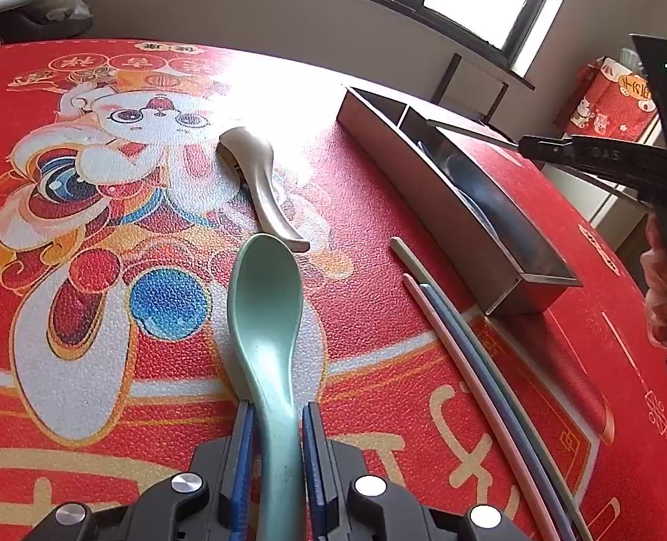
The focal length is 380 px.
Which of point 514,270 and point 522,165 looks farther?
point 522,165

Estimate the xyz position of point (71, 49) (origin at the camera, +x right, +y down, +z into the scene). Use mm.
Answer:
(-324, -309, 354)

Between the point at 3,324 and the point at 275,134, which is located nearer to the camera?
the point at 3,324

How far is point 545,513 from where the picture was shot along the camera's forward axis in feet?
0.436

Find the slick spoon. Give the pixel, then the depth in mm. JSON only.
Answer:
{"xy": [270, 336], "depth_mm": 137}

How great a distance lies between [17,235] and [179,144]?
0.438ft

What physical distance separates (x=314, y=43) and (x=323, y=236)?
4.081 feet

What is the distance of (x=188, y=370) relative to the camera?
0.128 meters

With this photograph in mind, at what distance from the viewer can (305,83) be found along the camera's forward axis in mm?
470

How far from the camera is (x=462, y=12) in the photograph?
1.379 m

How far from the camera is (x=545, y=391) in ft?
0.670

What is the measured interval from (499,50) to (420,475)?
6.726 ft

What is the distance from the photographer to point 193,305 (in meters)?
0.150

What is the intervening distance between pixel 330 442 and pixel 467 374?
10.9 centimetres

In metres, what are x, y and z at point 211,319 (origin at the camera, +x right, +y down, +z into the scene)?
(-0.049, 0.020, 0.149)

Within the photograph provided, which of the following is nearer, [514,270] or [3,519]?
[3,519]

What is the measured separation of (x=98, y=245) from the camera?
0.498 feet

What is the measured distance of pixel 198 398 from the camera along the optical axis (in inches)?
4.79
